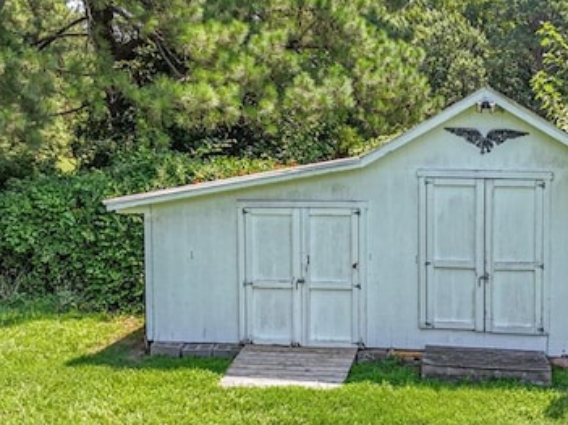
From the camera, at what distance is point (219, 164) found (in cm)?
1139

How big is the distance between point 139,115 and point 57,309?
3.53 meters

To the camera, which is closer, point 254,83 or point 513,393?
point 513,393

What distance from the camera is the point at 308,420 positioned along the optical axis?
19.8 ft

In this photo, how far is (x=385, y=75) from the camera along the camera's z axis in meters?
13.3

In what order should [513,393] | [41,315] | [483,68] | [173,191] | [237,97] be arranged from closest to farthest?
[513,393] < [173,191] < [41,315] < [237,97] < [483,68]

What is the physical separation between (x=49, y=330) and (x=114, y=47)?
6.13m

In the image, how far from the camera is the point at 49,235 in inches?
417

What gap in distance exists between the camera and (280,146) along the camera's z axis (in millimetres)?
12907

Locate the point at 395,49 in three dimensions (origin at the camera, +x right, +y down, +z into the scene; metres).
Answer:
(2.25, -3.28, 13.69)

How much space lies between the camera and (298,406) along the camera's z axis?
6.35m

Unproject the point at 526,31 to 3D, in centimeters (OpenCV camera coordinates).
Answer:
(863, -646, 2381)

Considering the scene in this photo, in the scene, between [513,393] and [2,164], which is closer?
[513,393]

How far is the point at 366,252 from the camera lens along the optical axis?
783 cm

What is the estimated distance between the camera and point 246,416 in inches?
244

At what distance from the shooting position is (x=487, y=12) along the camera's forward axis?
2846 cm

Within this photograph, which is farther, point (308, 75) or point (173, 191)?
point (308, 75)

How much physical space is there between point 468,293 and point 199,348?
3197 millimetres

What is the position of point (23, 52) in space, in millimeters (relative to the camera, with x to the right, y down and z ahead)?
(-3869, -2397, 10757)

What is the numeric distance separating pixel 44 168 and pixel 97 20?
2.88 m

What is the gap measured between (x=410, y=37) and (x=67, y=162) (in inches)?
349

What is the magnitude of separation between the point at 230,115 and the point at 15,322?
14.7 feet

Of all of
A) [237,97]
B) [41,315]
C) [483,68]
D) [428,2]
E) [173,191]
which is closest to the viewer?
[173,191]
